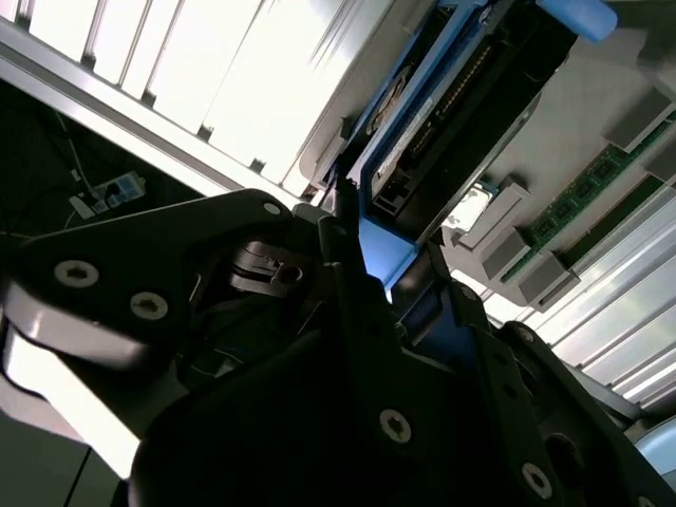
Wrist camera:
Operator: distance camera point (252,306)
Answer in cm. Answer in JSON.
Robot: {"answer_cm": 10.5}
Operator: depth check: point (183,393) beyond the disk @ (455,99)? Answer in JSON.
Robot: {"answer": false}
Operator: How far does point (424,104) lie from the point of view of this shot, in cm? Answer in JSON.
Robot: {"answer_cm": 13.3}
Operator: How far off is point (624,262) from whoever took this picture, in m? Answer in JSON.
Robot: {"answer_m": 0.304}
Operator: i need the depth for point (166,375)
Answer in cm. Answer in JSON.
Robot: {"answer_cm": 7.0}
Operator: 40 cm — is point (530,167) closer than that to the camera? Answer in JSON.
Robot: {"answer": true}
